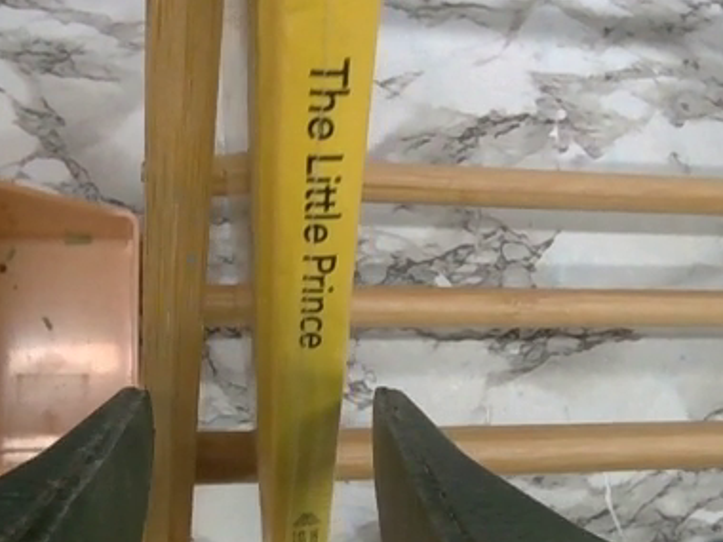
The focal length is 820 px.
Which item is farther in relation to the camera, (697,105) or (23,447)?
(697,105)

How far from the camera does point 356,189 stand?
0.389 ft

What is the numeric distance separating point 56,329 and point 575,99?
24.2 centimetres

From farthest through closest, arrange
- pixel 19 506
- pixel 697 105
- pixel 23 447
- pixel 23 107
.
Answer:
pixel 697 105 → pixel 23 107 → pixel 23 447 → pixel 19 506

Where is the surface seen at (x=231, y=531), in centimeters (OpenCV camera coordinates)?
(-5.0, 10.0, 30.8)

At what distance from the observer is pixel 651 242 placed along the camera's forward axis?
0.375 metres

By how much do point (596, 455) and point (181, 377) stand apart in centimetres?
14.9

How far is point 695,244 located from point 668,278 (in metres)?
0.021

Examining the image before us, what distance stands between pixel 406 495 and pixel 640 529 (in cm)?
28.2

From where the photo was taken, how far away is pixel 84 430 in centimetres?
11.6

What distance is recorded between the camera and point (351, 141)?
11.4cm

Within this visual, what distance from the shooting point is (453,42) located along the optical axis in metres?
0.364

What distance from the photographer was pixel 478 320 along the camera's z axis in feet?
0.994

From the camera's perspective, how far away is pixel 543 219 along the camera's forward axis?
0.362 metres

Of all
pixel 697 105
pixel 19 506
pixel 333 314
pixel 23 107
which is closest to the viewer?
pixel 19 506

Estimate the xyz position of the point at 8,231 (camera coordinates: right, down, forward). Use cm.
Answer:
(-12.8, -1.4, 28.9)

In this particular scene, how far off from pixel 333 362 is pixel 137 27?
0.237 meters

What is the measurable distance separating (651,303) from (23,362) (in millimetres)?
237

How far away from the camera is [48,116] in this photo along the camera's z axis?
313 millimetres

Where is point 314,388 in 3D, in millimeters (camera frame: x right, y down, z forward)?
(-8, 20, 140)

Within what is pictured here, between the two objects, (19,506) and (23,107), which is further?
(23,107)

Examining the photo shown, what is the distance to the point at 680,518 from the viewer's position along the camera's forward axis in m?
0.358

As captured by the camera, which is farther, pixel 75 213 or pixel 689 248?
pixel 689 248
